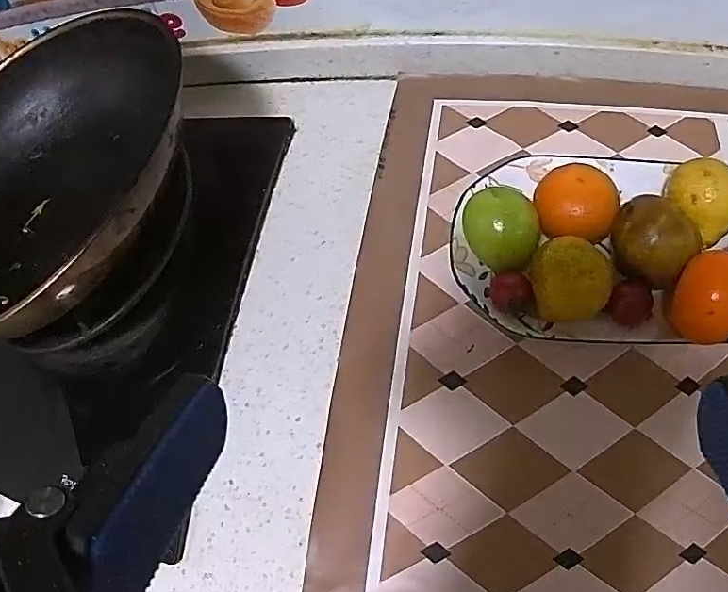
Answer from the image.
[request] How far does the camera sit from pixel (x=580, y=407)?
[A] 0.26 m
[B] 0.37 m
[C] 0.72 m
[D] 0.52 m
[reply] [B]
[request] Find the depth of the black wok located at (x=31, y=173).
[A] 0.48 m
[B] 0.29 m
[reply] [A]
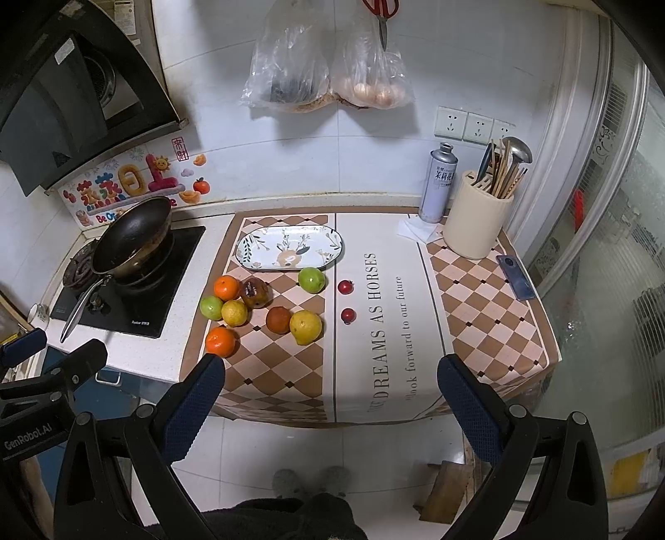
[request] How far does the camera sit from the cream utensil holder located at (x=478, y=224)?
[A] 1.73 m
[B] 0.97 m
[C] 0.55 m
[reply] [C]
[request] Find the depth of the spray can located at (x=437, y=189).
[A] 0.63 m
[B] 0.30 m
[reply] [A]
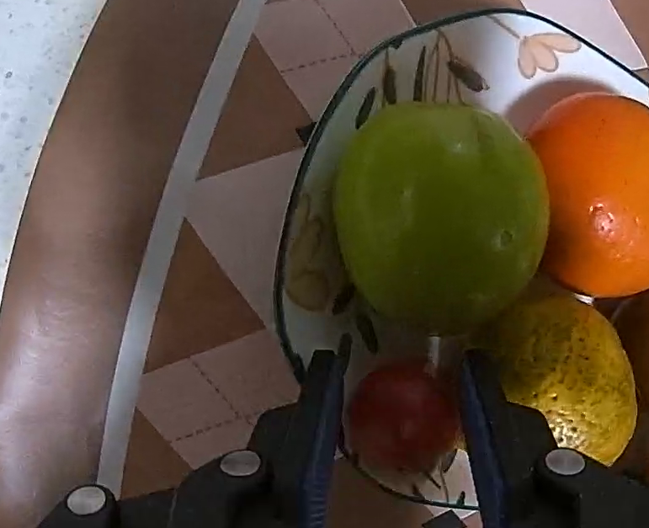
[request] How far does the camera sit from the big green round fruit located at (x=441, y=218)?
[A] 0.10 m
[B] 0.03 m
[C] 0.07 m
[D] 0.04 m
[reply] [A]
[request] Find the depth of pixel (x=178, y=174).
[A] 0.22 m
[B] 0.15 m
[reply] [B]
